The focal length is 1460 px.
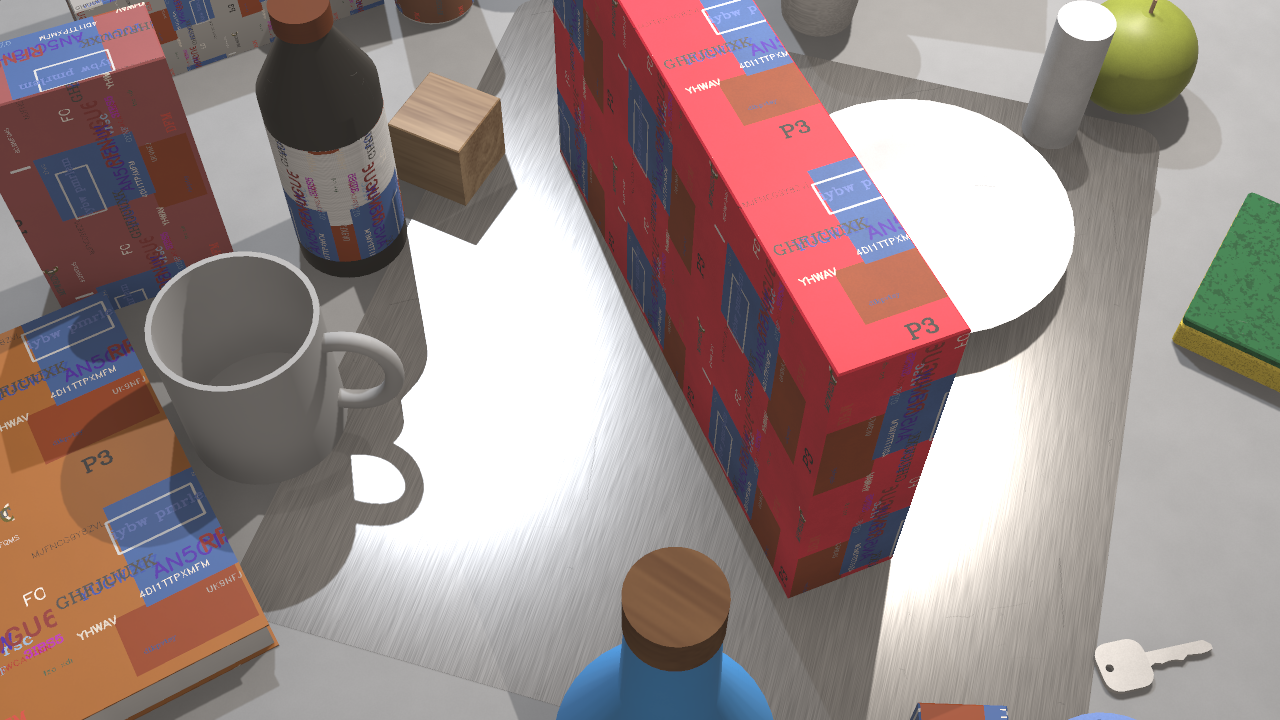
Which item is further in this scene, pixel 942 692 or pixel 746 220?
pixel 942 692

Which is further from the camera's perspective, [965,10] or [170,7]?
[965,10]

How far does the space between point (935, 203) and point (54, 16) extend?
579 millimetres

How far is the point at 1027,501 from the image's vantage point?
29.88 inches

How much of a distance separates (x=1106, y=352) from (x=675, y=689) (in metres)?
0.48

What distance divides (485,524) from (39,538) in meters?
0.22

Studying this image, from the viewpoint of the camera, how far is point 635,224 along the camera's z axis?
77.5cm

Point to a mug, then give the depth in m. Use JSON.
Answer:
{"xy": [245, 342], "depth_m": 0.788}

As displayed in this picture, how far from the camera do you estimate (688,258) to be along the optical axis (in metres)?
0.70

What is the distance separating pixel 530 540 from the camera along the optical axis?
0.74 meters

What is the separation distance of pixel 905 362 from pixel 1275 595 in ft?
0.95

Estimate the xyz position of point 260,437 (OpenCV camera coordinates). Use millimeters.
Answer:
(-188, 38, 722)

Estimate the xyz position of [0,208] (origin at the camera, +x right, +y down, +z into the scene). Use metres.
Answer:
(-0.378, -0.089, 0.861)

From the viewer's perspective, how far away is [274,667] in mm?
703

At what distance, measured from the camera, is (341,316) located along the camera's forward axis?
0.82 m

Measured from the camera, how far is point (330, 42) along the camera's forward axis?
720mm

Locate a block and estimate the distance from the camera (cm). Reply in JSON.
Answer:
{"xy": [447, 138], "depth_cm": 83.2}

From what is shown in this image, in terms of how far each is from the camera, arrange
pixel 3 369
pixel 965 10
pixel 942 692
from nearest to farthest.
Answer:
pixel 942 692 → pixel 3 369 → pixel 965 10

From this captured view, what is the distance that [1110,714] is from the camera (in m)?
0.59
